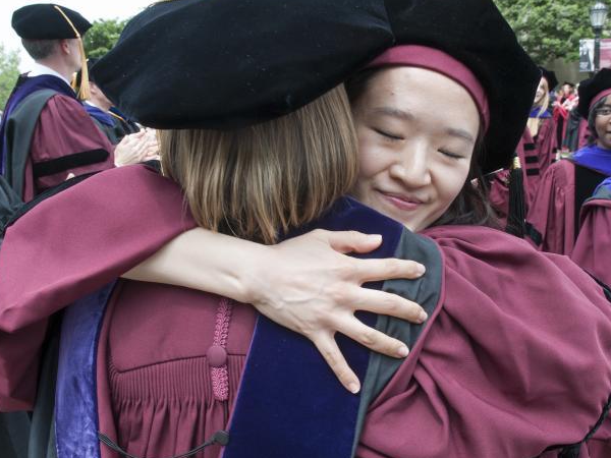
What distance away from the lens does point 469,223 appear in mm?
1494

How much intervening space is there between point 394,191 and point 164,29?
539 millimetres

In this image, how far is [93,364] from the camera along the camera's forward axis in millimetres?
1176

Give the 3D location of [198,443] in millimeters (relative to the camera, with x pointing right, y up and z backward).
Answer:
(-187, -373, -1129)

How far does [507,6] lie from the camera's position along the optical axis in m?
26.9

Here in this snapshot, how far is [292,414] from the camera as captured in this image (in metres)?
1.05

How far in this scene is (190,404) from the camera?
44.8 inches

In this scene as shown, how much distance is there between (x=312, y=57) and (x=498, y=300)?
0.53 metres

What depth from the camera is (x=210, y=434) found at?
112 centimetres

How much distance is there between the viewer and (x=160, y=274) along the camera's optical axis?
1.17 metres

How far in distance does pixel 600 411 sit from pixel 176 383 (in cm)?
74

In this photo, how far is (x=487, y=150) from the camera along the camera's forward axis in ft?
5.11

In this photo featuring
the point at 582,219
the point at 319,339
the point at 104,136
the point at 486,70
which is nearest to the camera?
the point at 319,339

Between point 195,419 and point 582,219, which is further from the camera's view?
point 582,219

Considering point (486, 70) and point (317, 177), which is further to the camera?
point (486, 70)

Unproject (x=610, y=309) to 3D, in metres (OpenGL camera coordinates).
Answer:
(0.59, -0.16, -1.27)

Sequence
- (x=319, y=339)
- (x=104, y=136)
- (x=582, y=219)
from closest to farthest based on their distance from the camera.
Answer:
(x=319, y=339) < (x=582, y=219) < (x=104, y=136)

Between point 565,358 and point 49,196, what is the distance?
100 cm

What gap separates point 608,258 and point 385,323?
210 cm

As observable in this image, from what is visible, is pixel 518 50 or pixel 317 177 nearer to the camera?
pixel 317 177

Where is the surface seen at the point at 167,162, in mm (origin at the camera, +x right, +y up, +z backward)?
(-259, 125, -1230)

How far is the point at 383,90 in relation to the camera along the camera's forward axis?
51.1 inches

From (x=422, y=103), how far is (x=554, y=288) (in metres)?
0.43
